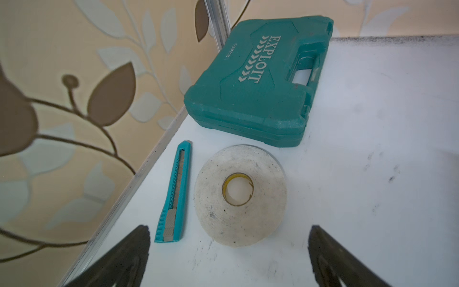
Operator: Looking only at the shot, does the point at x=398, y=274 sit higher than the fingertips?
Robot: No.
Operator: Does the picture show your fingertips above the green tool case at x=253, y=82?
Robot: No.
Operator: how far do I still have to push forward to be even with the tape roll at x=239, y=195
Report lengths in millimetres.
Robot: Roughly 95 mm.
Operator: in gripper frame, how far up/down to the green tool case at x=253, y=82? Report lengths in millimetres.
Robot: Up by 54 mm.
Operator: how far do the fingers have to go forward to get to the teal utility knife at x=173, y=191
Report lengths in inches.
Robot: Roughly 4.4 in.
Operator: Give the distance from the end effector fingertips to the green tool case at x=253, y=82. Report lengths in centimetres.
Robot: Roughly 20.0 cm.
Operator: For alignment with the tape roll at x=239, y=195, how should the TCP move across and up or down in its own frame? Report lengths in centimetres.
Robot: Right by 1.4 cm and down by 6.5 cm.
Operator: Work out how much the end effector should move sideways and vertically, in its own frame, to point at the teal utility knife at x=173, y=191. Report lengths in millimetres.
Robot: Left by 78 mm and down by 74 mm.
